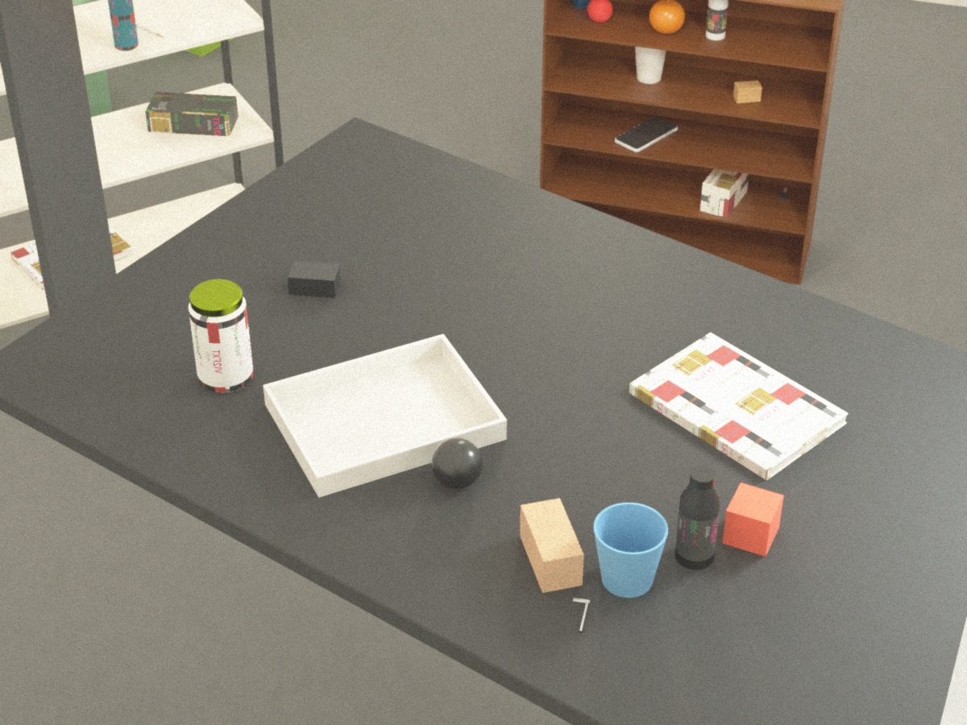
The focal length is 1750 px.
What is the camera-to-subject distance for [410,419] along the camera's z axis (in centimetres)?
239.1

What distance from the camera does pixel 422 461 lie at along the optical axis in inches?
91.25

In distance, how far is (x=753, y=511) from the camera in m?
2.170

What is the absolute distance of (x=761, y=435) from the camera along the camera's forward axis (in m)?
2.342

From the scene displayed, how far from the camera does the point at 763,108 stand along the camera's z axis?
3.945m

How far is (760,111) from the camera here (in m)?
3.934

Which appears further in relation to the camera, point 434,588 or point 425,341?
point 425,341

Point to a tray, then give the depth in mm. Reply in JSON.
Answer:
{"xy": [381, 413], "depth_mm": 2400}

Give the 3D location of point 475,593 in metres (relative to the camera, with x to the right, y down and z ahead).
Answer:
(-0.010, 0.283, 2.138)

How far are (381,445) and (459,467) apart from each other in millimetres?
153

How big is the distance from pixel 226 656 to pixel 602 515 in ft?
4.347

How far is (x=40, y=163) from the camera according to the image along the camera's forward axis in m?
3.581

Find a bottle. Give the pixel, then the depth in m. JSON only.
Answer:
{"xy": [698, 520], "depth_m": 2.117}

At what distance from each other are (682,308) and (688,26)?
5.017ft

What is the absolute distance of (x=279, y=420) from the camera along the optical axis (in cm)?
236.7

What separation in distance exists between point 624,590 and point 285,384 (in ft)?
1.913

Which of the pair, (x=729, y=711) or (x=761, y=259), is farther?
(x=761, y=259)

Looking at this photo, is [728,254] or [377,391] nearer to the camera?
[377,391]

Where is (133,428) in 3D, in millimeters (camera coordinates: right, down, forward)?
(-477, 91, 2380)
